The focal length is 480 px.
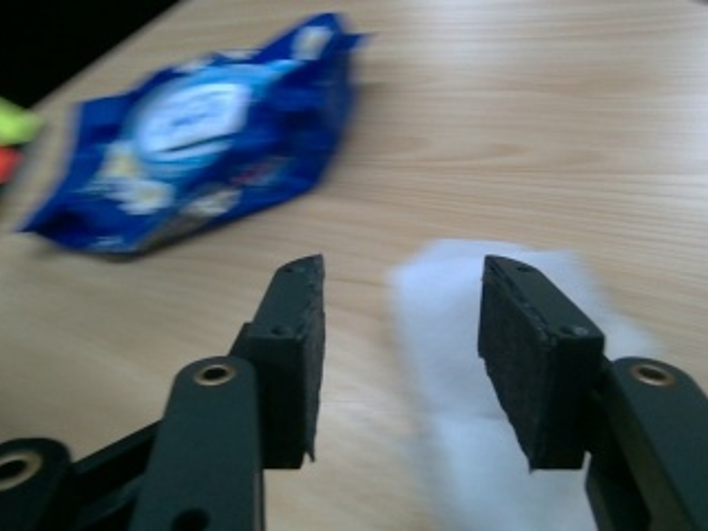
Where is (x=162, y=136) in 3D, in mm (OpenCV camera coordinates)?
(-113, -77, 286)

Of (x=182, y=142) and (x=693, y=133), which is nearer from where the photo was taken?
(x=693, y=133)

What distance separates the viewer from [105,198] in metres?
0.277

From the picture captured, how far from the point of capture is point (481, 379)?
163mm

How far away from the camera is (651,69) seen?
24.5 cm

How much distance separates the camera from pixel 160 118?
0.966ft

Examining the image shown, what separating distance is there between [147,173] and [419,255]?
172 mm

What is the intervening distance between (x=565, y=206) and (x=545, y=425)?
0.490 ft

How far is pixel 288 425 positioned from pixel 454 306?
0.120 metres

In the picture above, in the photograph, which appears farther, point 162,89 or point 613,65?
point 162,89

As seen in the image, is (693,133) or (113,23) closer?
(693,133)

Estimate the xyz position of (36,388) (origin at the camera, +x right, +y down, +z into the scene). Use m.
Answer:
(-0.145, 0.056, 0.221)

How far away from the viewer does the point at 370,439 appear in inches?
6.31

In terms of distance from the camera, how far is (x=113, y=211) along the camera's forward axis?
27.3 centimetres

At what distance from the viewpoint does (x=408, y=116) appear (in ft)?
0.918

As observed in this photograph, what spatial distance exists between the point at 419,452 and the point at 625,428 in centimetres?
10.0

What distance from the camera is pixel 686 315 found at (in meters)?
0.156
